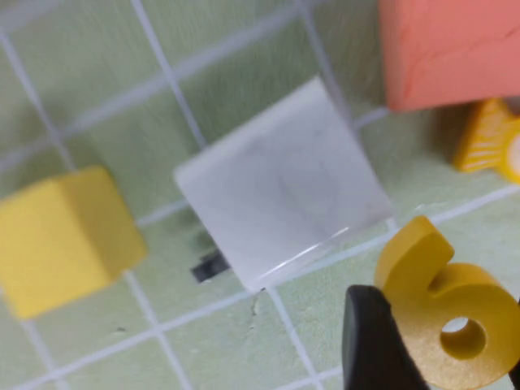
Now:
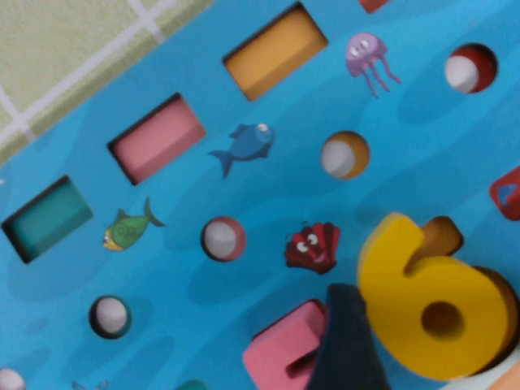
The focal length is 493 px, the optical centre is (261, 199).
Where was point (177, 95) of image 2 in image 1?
out of view
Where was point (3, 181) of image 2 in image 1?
out of view
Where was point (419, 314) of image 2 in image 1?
moved
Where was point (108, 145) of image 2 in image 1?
out of view
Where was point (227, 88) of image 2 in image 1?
out of view
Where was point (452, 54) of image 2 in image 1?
out of view
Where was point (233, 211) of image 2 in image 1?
out of view
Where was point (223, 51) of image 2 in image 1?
out of view
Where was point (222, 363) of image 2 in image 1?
out of view
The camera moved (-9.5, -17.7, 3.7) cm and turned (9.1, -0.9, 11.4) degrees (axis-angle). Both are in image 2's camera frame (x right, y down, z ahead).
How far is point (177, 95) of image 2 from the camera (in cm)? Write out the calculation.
Match in image 1: out of view, so can't triangulate
Depth by eye ~ 13.6 cm
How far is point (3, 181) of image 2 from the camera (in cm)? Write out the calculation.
Match in image 1: out of view, so can't triangulate
Depth by eye ~ 14.4 cm
